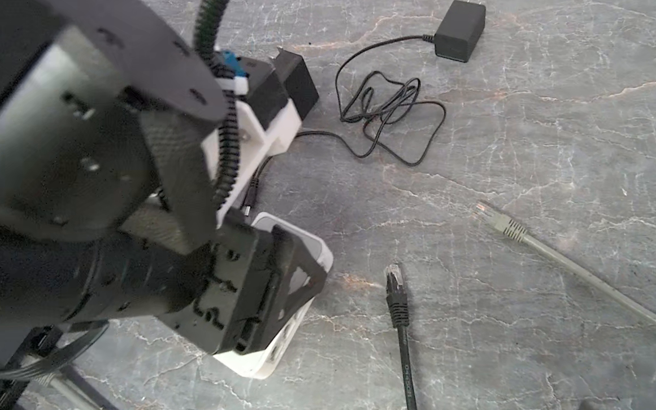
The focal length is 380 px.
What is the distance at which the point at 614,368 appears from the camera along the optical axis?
0.213 metres

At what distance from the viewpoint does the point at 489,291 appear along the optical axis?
0.852 ft

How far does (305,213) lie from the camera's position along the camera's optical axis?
338mm

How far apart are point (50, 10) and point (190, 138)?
40 millimetres

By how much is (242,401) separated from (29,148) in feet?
0.731

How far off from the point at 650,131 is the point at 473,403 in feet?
0.815

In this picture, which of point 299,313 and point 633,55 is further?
point 633,55

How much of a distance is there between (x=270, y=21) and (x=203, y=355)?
358mm

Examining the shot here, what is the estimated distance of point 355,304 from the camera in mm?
287

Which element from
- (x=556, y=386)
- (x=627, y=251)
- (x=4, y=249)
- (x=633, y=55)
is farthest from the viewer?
(x=633, y=55)

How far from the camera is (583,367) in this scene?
0.220 meters

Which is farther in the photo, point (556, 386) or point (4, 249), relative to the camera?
point (556, 386)

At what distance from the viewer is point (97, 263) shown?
16.8cm

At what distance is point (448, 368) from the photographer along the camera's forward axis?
0.246m

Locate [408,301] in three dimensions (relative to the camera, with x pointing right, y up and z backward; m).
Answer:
(0.062, -0.067, -0.275)

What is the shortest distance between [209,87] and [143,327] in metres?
0.253

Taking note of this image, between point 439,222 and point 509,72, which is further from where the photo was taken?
point 509,72

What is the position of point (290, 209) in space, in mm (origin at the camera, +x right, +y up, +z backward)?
(-29, -4, -345)

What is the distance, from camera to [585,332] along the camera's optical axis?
22.7 cm

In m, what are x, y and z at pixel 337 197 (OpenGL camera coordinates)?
(0.012, 0.006, -0.336)

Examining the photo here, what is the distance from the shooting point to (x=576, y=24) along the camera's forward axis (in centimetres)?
34.3

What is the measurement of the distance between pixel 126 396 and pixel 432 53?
0.387m

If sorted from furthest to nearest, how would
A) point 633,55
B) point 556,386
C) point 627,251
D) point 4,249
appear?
point 633,55 > point 627,251 > point 556,386 > point 4,249
